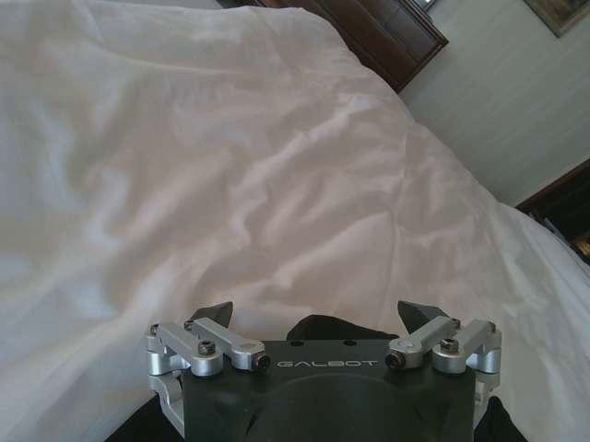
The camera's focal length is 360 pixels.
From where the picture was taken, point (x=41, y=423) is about 6.4 inches away.
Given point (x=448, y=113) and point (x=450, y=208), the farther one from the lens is point (x=448, y=113).
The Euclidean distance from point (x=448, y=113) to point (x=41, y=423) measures 132.8 inches.
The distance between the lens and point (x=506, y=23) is 104.4 inches.
